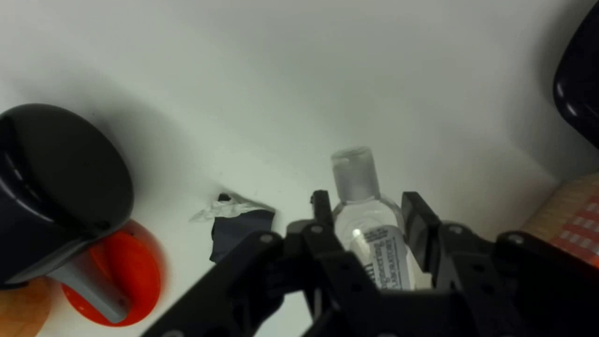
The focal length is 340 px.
does the spot at (194, 258) sit further than 0.4 m away from the lens
Write 1 for yes and 0 for no.
0

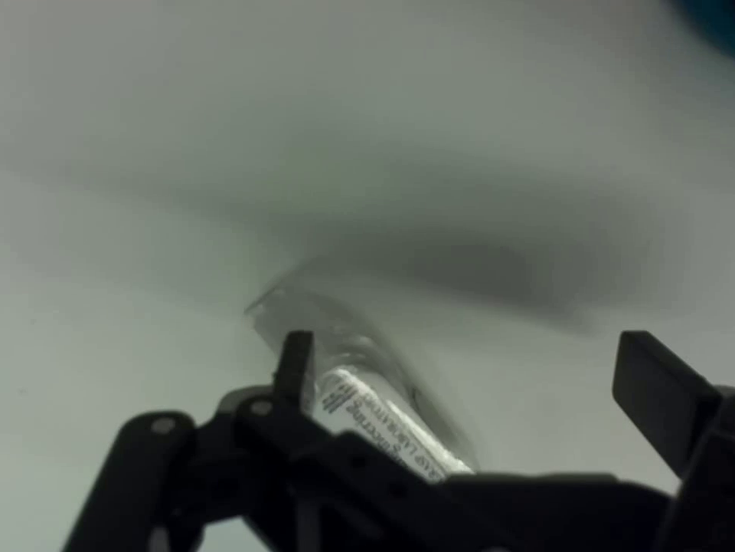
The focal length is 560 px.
does the spot at (715, 248) sit further than 0.4 m away from the lens
Write 1 for yes and 0 for no.
0

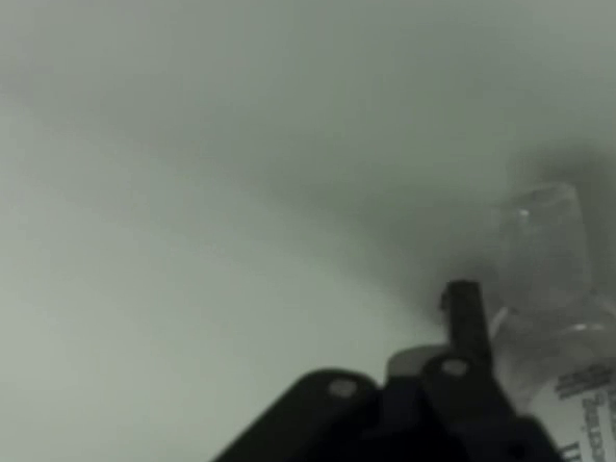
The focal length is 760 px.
does the spot at (48, 200) sit further than 0.4 m away from the lens
Write 1 for yes and 0 for no.
0

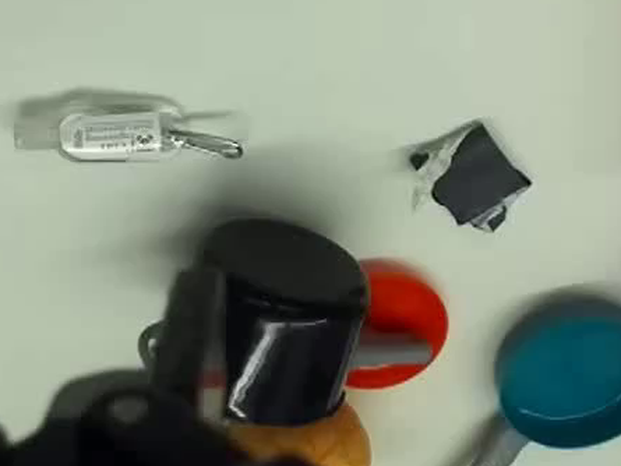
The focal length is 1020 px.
does the dark packet at (477, 176) sit further than 1.1 m away from the lens
Write 1 for yes and 0 for no.
0

